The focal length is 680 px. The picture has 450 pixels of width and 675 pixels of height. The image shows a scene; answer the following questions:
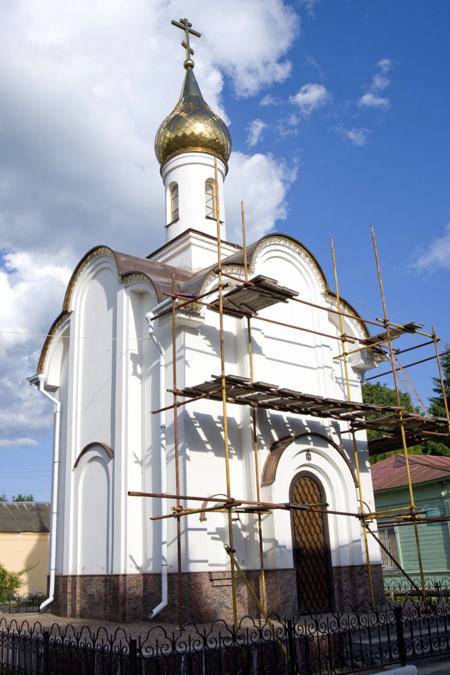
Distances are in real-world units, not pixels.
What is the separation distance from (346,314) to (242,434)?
3910 mm

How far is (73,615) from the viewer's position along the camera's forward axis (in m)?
12.1

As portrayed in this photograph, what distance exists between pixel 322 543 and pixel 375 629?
355 cm

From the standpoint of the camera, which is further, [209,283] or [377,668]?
[209,283]

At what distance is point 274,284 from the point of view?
1074cm

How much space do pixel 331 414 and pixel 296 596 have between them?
10.5 feet

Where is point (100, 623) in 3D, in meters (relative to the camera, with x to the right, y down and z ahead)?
(-2.03, 4.65, 11.08)

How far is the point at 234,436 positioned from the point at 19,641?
524cm

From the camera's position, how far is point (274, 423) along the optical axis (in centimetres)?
1193

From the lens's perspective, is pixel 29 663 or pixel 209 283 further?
pixel 209 283

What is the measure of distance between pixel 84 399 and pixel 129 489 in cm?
266

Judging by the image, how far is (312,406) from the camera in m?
11.7

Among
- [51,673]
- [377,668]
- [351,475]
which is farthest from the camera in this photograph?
[351,475]

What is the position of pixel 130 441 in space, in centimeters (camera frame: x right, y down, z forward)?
(-165, 179, 1172)

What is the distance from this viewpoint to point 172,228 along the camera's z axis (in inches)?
614

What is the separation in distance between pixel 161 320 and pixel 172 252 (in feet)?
12.7

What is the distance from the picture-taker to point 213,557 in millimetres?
10607

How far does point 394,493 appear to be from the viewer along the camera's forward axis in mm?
19555

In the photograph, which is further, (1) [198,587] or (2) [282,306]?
(2) [282,306]

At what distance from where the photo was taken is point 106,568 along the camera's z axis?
11.5 meters

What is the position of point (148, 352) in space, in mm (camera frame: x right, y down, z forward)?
(-1372, 269, 12103)

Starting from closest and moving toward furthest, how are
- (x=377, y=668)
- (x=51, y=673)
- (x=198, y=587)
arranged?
(x=51, y=673), (x=377, y=668), (x=198, y=587)

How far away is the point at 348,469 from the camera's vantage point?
41.8 feet
